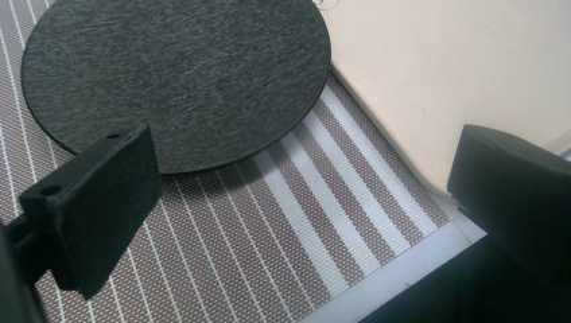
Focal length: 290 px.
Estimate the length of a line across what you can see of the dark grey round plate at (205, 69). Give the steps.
Real size: about 19.1 cm
Edges: (23, 86), (322, 86)
Size in the image = 322 - 23 = 299 px
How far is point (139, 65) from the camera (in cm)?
21.1
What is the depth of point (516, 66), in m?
0.24
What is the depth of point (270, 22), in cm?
22.8
